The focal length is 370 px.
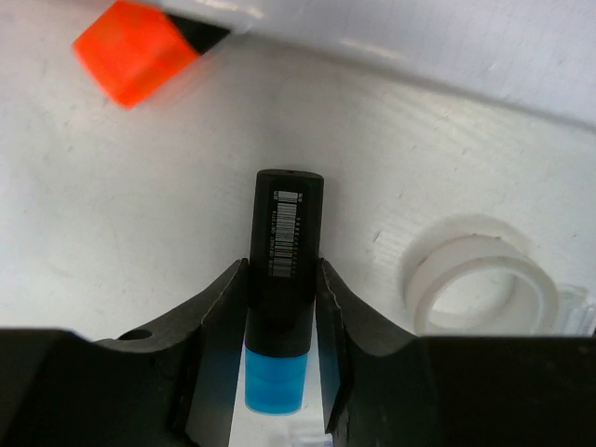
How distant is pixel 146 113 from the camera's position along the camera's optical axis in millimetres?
133

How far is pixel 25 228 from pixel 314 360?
5.51 inches

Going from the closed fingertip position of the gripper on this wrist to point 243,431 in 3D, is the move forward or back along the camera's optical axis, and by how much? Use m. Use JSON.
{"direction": "forward", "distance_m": 0.041}

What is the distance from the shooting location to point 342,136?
0.427 feet

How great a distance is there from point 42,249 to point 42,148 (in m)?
0.046

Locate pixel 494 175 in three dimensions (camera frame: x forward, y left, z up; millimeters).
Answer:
(130, -70, 19)

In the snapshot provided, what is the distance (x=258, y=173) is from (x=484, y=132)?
0.263ft

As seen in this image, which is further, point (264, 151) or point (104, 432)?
point (264, 151)

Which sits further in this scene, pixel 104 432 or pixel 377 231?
pixel 377 231

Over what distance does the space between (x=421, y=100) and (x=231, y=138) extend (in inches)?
2.67

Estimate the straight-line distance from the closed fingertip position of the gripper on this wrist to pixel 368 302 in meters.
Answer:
0.039

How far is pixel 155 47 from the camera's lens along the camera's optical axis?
0.111 metres

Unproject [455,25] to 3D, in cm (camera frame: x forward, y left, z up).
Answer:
(8.5, -3.7, 4.8)

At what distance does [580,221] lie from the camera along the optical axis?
0.134 meters

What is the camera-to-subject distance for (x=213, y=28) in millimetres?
111

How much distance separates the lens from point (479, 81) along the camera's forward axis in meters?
0.091

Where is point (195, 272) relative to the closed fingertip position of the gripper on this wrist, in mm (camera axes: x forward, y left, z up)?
(7, 38, -2)

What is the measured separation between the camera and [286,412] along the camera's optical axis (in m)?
0.156

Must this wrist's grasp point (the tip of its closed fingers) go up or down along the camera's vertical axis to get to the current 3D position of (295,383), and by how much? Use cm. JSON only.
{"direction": "down", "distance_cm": 4.8}

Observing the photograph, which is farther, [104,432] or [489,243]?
[489,243]

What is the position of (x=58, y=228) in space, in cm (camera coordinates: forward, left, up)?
(15.4, 10.2, 0.0)

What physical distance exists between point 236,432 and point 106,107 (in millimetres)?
167

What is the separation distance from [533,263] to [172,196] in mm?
138

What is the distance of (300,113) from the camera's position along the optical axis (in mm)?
128

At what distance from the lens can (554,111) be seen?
0.096 metres
